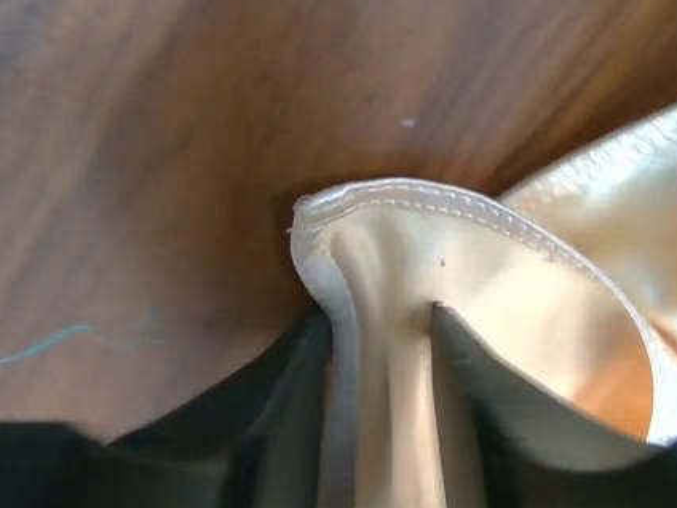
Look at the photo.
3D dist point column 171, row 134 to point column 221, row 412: 5.8 cm
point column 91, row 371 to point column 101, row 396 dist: 0.9 cm
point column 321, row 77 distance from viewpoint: 11.9 cm
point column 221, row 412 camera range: 8.4 cm
